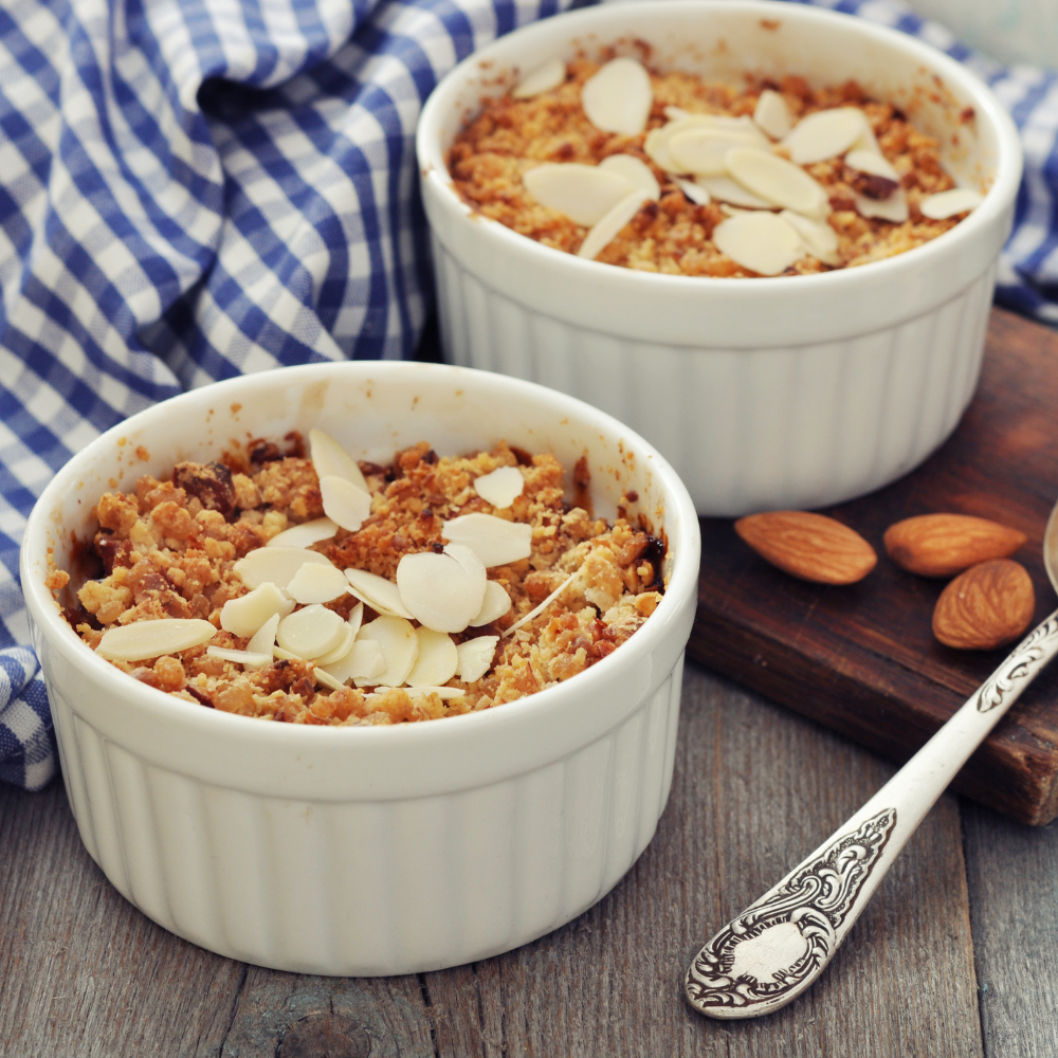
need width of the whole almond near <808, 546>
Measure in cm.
1.2
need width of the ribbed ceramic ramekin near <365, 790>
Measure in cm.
9.1
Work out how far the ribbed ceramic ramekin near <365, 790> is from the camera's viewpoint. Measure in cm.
28.0
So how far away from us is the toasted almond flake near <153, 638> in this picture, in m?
0.304
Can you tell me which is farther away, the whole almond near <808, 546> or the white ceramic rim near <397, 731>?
whole almond
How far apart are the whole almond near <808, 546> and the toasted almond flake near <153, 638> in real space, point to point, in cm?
12.4
